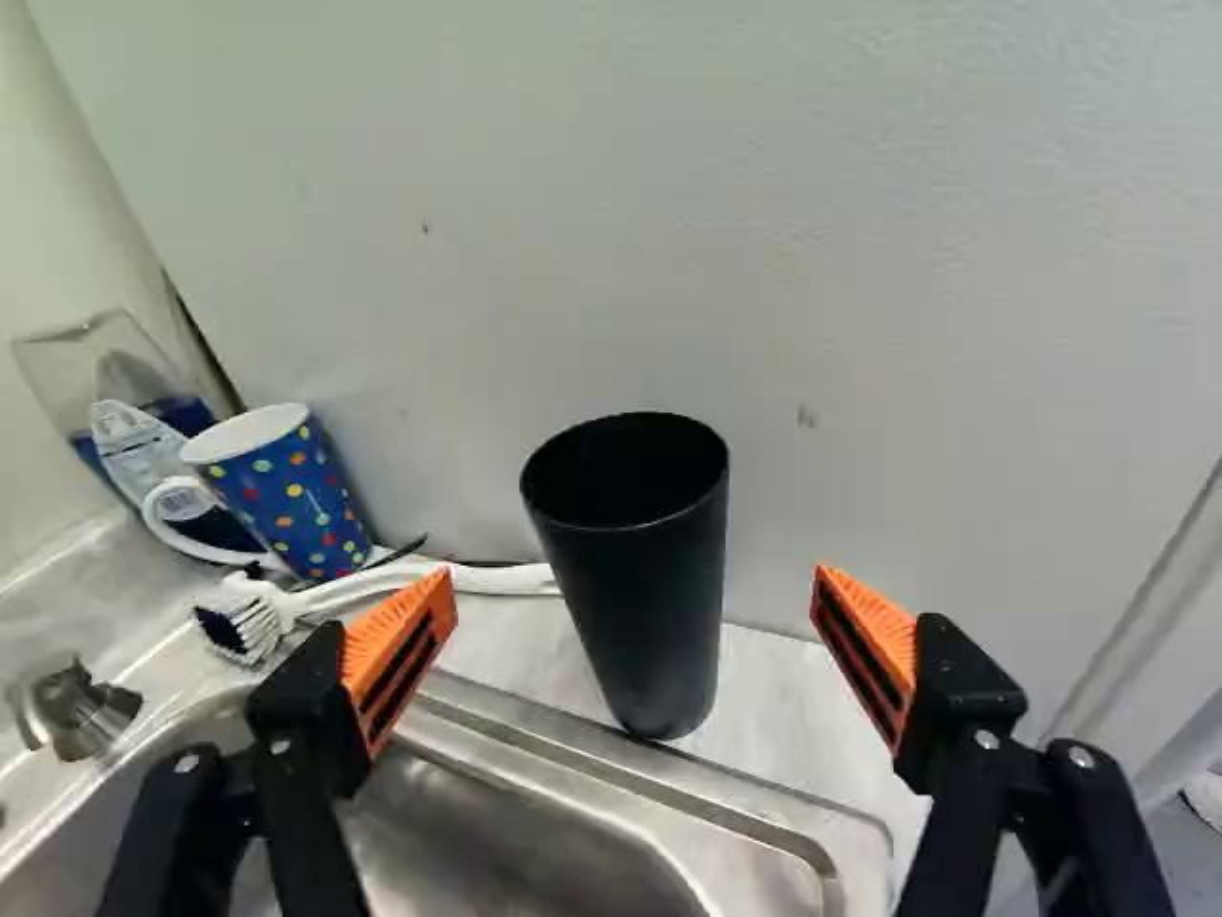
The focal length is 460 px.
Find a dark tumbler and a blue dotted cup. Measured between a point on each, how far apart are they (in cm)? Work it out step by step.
Dark tumbler: pixel (625, 491), depth ≈ 23.9 cm
Blue dotted cup: pixel (264, 463), depth ≈ 33.0 cm
Offset across the image ≈ 26.5 cm
Depth offset = 33.0 − 23.9 = 9.1 cm
Total distance = √(offset across the image² + depth offset²) = √(26.5² + 9.1²) = 28.0 cm
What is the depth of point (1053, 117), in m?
0.136
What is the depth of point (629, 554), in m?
0.163
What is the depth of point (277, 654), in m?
0.344
